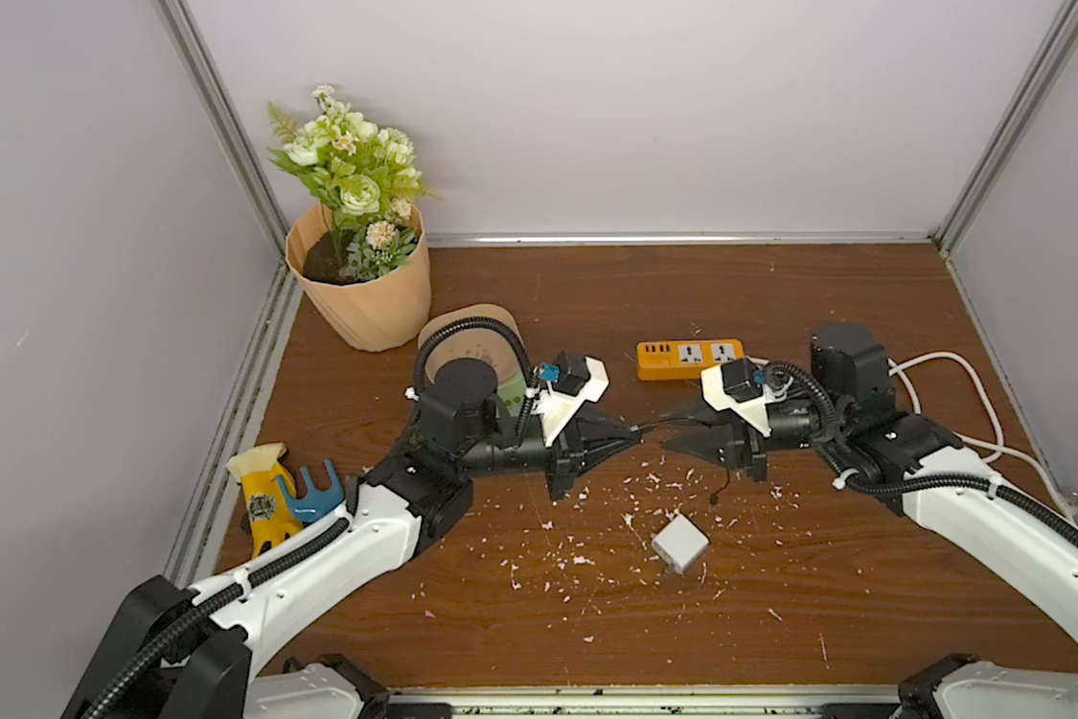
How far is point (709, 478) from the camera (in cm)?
94.6
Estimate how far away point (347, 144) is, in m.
0.907
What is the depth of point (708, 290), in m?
1.167
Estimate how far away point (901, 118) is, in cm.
106.0
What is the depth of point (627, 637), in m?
0.821
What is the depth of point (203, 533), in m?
0.930
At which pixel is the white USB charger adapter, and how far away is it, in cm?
(680, 544), 86.6 cm
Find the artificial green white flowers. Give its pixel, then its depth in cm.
(367, 180), 92.7 cm
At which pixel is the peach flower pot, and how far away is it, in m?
(390, 313), 0.988 m
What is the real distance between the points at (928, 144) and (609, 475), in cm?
72.3
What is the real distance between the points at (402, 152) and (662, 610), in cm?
68.2
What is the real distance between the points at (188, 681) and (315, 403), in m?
0.652
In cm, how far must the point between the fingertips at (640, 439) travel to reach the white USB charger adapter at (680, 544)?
22.2
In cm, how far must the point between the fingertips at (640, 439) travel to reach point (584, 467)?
6.5
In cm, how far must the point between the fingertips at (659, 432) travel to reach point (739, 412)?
10.7
